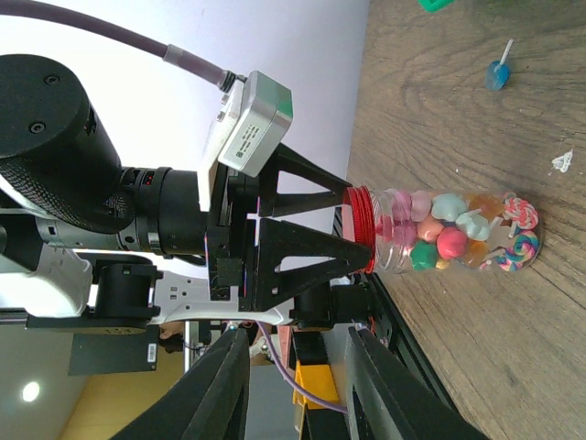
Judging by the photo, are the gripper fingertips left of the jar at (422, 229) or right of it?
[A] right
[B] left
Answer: [B] left
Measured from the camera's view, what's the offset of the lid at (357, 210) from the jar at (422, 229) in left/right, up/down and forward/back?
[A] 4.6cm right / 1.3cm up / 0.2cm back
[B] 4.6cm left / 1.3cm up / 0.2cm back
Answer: [B] 4.6cm left / 1.3cm up / 0.2cm back
